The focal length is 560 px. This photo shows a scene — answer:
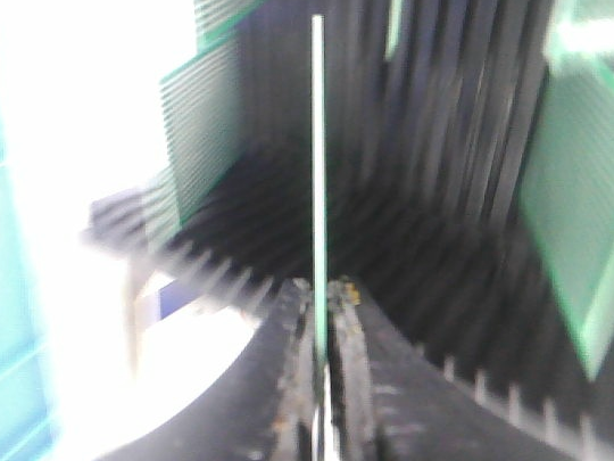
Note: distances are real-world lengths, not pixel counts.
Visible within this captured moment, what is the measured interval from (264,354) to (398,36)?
159 mm

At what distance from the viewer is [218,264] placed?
0.214m

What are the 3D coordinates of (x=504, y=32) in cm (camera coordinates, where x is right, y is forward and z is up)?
(6.8, 18.8, 6.8)

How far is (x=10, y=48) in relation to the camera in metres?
0.311

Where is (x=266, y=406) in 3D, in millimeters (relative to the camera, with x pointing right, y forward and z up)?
(-5, 72, -22)

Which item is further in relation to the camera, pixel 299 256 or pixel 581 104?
pixel 299 256

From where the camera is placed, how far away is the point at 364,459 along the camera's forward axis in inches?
2.88

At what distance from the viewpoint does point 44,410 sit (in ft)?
1.387

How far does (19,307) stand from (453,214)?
291mm

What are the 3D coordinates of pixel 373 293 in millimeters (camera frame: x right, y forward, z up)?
(22, 186, -21)

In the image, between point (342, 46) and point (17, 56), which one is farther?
point (17, 56)

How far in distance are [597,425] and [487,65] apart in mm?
120

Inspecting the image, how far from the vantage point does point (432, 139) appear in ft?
0.729

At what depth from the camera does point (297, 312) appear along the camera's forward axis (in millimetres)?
107

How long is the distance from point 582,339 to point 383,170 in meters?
0.115

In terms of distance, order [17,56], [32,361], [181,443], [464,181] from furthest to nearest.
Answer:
[32,361] → [17,56] → [464,181] → [181,443]

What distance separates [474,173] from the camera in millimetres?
219

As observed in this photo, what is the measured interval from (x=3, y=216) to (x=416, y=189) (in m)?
0.252

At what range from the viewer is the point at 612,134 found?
5.39 inches

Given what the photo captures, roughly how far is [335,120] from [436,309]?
100mm

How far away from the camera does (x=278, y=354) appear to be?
0.088 m

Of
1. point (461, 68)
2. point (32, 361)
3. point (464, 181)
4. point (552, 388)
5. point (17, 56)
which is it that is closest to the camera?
point (552, 388)

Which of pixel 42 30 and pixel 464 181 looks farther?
pixel 42 30
